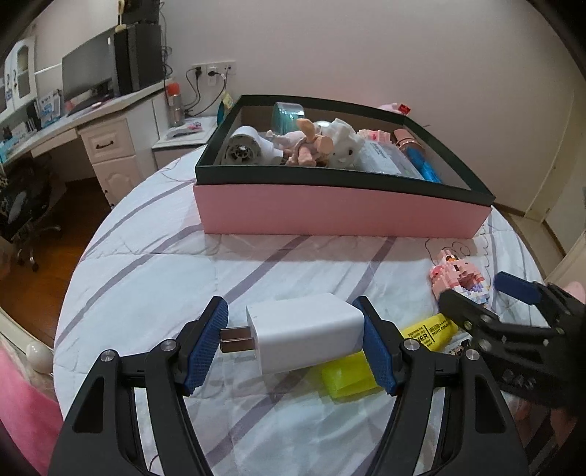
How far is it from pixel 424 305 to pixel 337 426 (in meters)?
0.103

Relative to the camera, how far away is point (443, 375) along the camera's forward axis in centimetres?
5.5

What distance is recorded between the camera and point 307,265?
15.5cm

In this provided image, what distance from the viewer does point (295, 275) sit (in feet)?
0.485

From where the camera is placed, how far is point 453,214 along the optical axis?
6.44 inches

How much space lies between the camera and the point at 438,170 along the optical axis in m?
0.242

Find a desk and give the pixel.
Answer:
(91,124)

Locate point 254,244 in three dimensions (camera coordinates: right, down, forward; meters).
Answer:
(-0.024, 0.002, 0.164)

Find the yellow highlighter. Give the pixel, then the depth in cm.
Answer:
(428, 331), 11.3 cm

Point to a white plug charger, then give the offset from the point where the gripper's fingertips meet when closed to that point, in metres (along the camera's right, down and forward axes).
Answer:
(303, 329), offset (0.007, 0.000, -0.046)

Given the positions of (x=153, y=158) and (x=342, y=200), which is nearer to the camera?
(x=342, y=200)

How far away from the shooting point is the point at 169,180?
0.693 ft

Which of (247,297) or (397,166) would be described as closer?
(247,297)

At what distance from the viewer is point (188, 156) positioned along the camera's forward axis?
250 mm

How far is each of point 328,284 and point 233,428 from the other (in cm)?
10.5

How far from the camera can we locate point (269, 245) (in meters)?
0.164

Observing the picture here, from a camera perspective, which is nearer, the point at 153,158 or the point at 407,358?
the point at 407,358

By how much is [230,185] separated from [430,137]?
0.952 feet

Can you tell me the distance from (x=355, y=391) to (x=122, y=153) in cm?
108.1

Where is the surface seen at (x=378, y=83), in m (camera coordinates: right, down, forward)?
(0.528, -0.916, 0.997)
